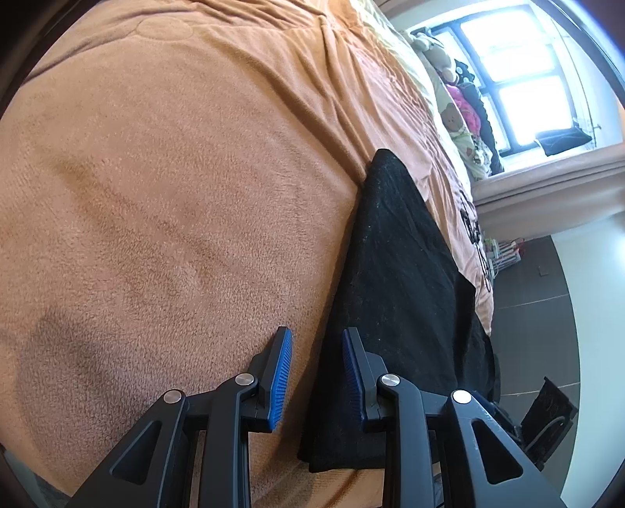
pixel (265, 320)–pixel (190, 224) distance (inches) = 2
pixel (329, 174) depth from viewpoint (inches) = 7
pixel (233, 189) to pixel (329, 174) dist (inches) = 3
pixel (426, 218) vs pixel (133, 143) nearer camera = pixel (133, 143)
est. distance pixel (231, 253) to pixel (426, 218) (inches) = 9
camera range to pixel (190, 224) (inches) = 3
